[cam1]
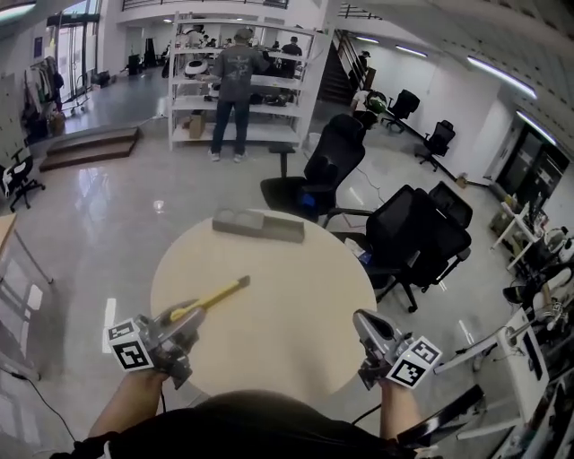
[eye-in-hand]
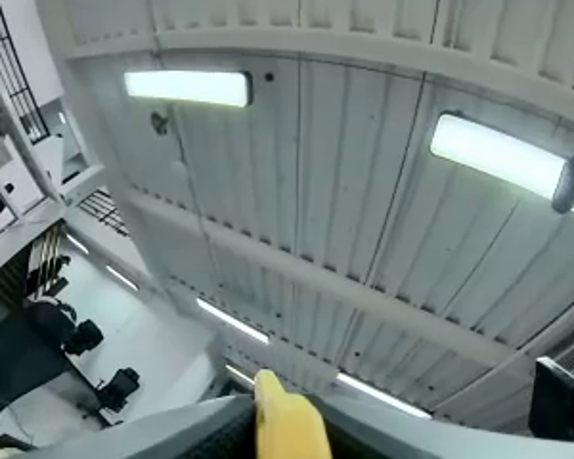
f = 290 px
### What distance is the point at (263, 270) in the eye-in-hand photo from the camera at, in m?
3.34 m.

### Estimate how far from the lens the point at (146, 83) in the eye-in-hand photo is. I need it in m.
1.85 m.

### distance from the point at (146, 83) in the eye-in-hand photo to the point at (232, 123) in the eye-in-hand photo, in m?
0.71 m.

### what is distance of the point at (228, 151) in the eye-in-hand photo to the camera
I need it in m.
2.43 m.

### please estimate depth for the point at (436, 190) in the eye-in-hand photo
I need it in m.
1.71 m.

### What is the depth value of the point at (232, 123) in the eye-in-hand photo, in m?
2.21 m.

